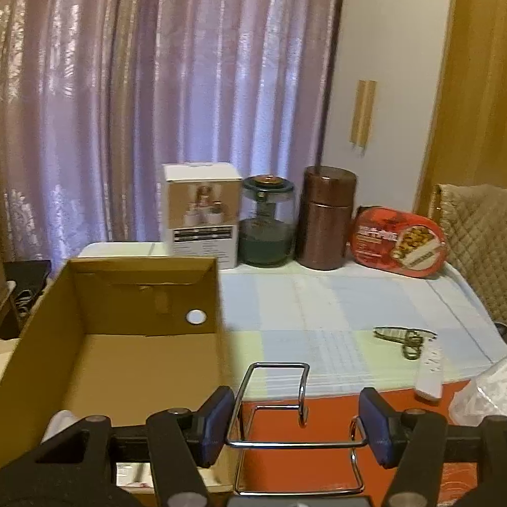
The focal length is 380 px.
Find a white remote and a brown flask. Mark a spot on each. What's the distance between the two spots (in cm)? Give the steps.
White remote: at (429, 373), depth ~ 50.8 cm
Brown flask: at (328, 188), depth ~ 68.4 cm
Gap in the image plane ~ 34.0 cm
Depth gap = 68.4 - 50.8 = 17.6 cm
Straight-line distance = sqrt(gap in the image plane**2 + depth gap**2) = sqrt(34.0**2 + 17.6**2) = 38.3 cm
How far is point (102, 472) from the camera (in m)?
0.07
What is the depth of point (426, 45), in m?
0.72
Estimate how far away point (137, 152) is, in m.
1.34
